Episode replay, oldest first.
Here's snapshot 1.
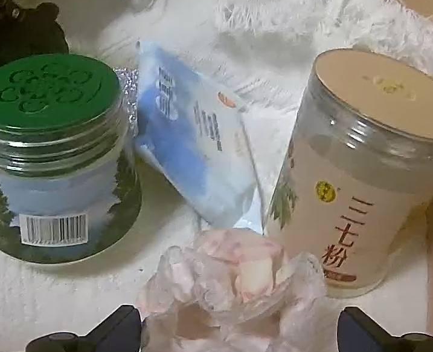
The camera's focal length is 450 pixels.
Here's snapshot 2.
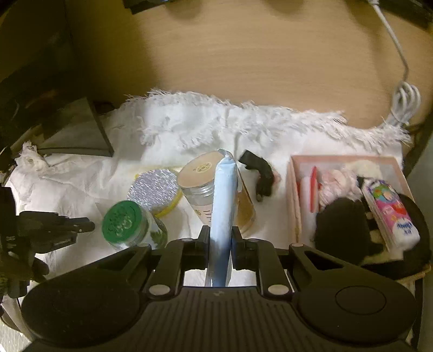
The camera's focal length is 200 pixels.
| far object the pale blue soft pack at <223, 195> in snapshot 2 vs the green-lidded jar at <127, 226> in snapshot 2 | the green-lidded jar |
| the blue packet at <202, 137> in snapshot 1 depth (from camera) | 10 in |
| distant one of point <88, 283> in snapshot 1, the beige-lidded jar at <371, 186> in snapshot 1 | point <88, 283> in snapshot 1 |
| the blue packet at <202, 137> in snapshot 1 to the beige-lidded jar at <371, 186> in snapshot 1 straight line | 4 in |
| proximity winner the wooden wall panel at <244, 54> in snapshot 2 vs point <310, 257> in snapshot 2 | point <310, 257> in snapshot 2 |
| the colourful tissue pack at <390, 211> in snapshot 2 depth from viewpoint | 7 in |
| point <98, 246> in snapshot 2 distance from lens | 11 in |
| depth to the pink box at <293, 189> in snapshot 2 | 10 in |
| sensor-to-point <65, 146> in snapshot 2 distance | 14 in |
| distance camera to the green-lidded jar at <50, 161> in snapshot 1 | 6 in |
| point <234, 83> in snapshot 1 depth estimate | 13 in |
